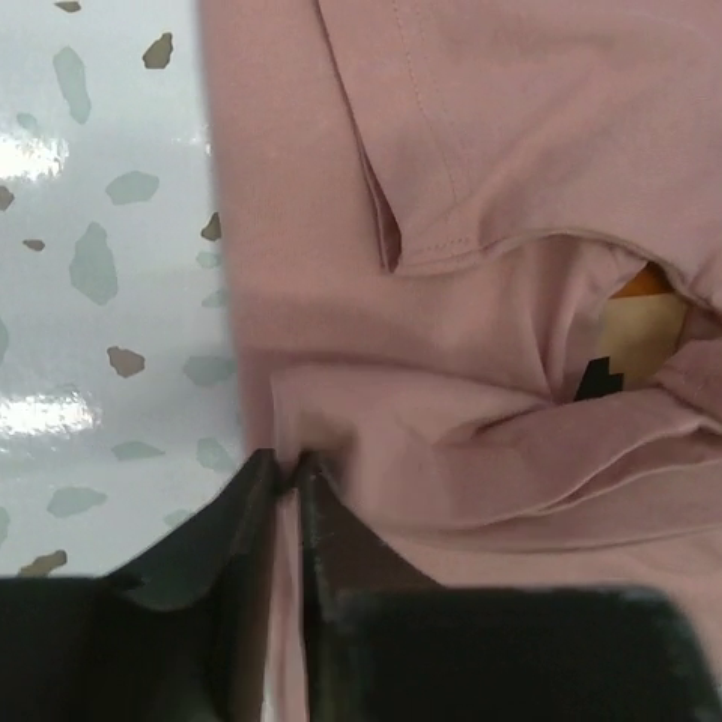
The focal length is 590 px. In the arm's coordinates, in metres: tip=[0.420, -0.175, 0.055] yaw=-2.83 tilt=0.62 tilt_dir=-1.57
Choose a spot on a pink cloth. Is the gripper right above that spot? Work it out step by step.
Pink cloth: at (448, 173)
Going straight down, the gripper lands at: (267, 415)
Error right in the picture: about 0.053 m
Error up in the picture: about 0.072 m
Picture right, in the arm's axes = (cos(yaw), sin(yaw)) = (cos(-2.83), sin(-2.83)) = (-0.952, -0.307)
Picture up, in the arm's axes = (-sin(yaw), cos(yaw)) = (0.307, -0.952)
Move = error right * picture right + error up * picture up = 0.053 * (-0.952, -0.307) + 0.072 * (0.307, -0.952) = (-0.028, -0.085) m
Target = tip + move = (0.420, -0.175) + (-0.028, -0.085) = (0.392, -0.260) m
Distance to move = sqrt((-0.028)^2 + (-0.085)^2) = 0.089 m
Lined up (within 0.02 m)? 0.089 >= 0.02, so no
